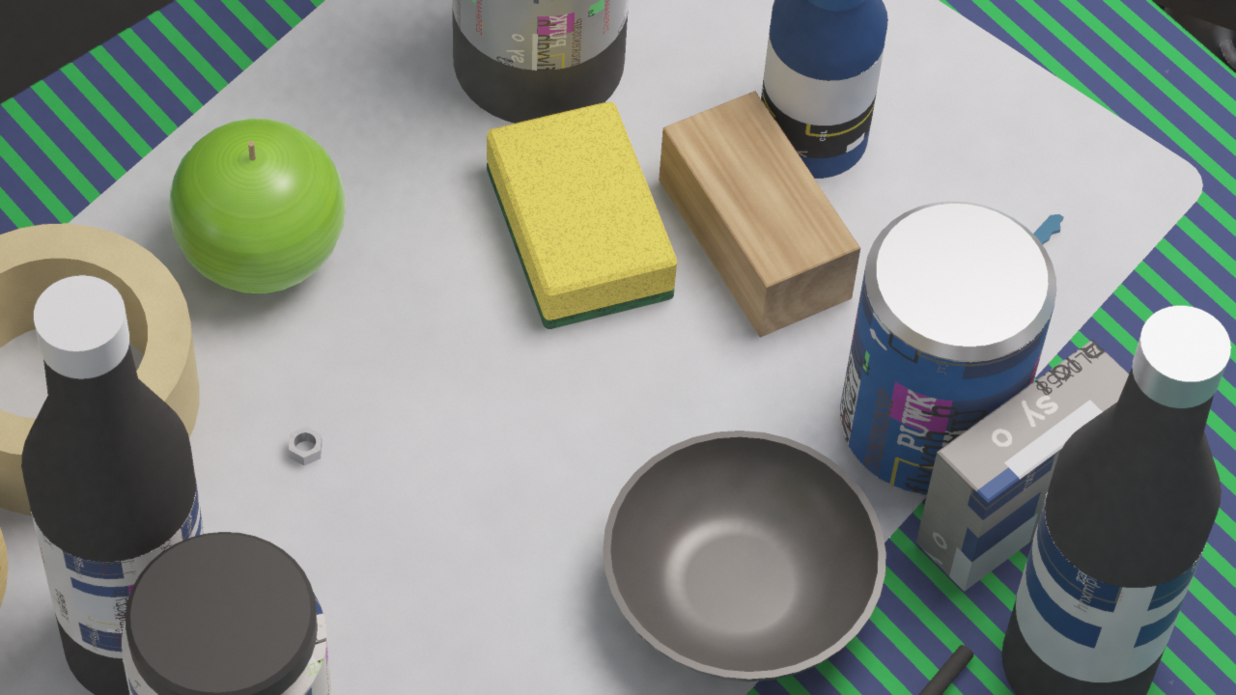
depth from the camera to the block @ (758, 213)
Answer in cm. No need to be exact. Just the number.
133

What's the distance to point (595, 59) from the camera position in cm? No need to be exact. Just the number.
138

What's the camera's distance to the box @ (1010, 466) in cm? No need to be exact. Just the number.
123

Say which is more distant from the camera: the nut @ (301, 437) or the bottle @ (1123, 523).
nut

